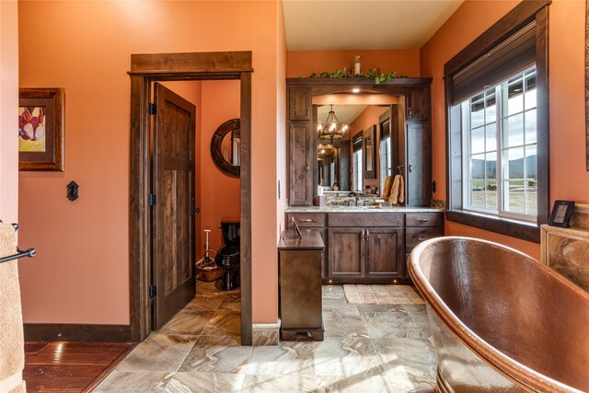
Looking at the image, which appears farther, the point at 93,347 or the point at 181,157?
the point at 181,157

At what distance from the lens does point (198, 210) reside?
331 cm

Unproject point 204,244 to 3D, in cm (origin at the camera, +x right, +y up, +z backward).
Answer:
(-126, -67, -410)

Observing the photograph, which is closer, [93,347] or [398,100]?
[93,347]

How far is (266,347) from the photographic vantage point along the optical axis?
218 centimetres

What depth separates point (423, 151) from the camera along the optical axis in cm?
365

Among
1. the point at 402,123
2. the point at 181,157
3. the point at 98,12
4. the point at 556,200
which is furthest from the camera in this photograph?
the point at 402,123

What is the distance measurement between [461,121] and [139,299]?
3.55 meters

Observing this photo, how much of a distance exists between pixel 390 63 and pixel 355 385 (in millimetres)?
3793

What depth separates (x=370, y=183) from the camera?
4176 mm

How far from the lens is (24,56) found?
7.30 feet

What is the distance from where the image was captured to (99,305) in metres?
2.26

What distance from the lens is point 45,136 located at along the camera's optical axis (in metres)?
2.23

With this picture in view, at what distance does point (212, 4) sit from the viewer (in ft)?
7.29

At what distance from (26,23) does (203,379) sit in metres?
2.90

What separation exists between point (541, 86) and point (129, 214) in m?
3.10

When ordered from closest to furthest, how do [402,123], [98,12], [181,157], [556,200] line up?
[556,200]
[98,12]
[181,157]
[402,123]

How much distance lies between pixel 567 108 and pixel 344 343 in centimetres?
216

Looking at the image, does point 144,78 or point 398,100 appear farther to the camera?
point 398,100

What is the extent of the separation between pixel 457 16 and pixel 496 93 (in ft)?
3.29

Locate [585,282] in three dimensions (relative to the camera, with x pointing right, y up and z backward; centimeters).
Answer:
(158, -47, -158)

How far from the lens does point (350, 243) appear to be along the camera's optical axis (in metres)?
3.48

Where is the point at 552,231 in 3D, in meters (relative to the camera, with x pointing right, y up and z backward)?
(1.60, -0.22, -1.80)
